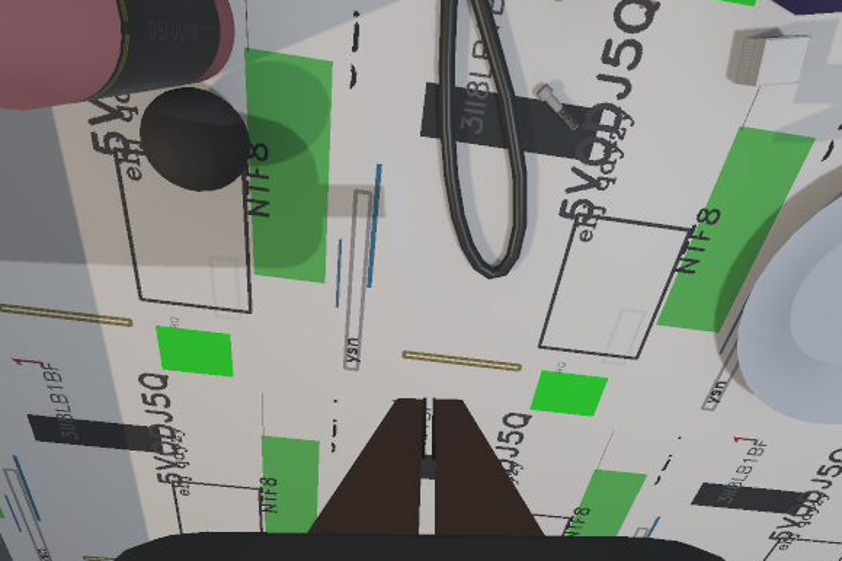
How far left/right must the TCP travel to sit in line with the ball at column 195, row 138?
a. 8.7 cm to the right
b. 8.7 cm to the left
b. 8.7 cm to the left
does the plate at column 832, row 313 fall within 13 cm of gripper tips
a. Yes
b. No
b. No
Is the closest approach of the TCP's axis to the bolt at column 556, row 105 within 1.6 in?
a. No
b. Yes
a. No
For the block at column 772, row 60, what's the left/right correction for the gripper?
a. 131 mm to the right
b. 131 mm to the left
a. 131 mm to the right
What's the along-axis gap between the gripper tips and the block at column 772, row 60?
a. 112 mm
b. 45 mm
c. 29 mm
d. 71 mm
a. 112 mm
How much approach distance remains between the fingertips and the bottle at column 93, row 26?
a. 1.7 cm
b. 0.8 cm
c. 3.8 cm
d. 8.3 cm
c. 3.8 cm
